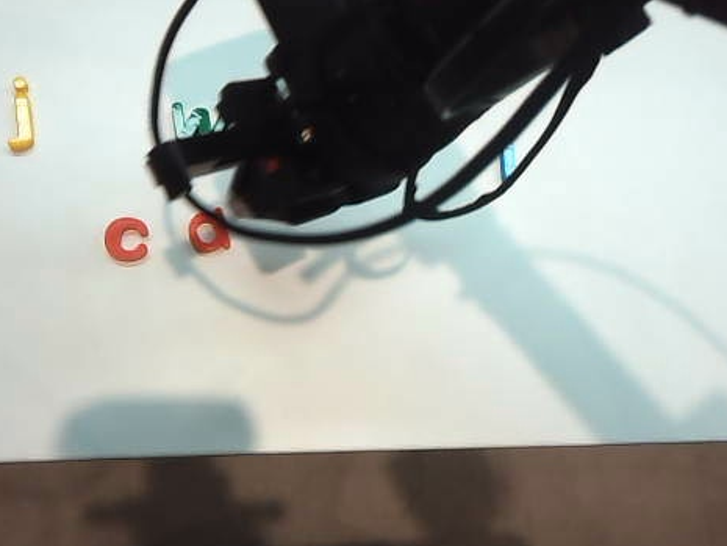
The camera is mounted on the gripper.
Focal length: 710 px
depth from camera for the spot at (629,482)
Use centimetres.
Close to 119.8 cm.

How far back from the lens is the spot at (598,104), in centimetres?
45.9 cm or so.

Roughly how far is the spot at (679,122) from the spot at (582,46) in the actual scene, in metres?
Roughly 0.313 m.

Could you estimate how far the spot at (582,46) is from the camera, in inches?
Approximately 7.6 in.

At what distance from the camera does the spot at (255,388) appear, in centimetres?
About 37.4 cm from the camera.

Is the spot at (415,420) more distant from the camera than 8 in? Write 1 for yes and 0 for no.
1

